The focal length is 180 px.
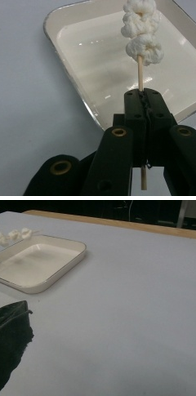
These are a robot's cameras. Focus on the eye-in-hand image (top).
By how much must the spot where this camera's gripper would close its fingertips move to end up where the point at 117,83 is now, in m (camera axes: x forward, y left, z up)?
(0.051, 0.008, 0.021)

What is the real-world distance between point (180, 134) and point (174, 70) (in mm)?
122

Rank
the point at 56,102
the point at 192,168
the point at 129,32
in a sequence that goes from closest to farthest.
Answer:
1. the point at 192,168
2. the point at 129,32
3. the point at 56,102

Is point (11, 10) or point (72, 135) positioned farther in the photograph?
point (11, 10)

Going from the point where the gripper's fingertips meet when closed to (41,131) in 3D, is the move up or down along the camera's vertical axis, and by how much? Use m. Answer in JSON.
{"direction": "down", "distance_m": 0.018}

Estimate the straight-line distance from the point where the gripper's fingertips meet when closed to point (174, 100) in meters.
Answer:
0.063

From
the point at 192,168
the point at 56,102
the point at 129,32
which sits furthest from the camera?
the point at 56,102

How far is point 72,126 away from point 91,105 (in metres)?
0.022

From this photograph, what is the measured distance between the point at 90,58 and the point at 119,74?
0.033 m

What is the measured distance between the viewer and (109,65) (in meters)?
0.171

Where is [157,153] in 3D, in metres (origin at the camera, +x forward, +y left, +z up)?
(0.077, -0.027, -0.025)

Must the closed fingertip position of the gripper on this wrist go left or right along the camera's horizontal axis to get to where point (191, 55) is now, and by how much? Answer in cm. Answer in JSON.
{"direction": "right", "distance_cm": 7.6}

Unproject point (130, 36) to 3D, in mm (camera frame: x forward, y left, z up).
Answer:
(106, -20, 38)

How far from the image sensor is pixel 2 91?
0.155 metres

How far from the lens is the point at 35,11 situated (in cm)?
20.1

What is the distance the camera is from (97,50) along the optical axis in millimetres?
178

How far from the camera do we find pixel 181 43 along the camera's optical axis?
0.190 metres

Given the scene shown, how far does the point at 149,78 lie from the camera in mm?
166

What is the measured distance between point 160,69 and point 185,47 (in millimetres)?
48

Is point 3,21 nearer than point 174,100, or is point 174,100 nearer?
point 174,100

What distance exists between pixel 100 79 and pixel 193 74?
0.097 m

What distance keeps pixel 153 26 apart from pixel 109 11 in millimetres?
110

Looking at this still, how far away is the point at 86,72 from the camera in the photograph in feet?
0.543

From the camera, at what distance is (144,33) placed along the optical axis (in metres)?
0.103

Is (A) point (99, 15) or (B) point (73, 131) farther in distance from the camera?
(A) point (99, 15)

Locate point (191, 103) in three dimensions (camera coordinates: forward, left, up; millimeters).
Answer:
(155, -87, -5)

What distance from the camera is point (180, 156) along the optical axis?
58 mm
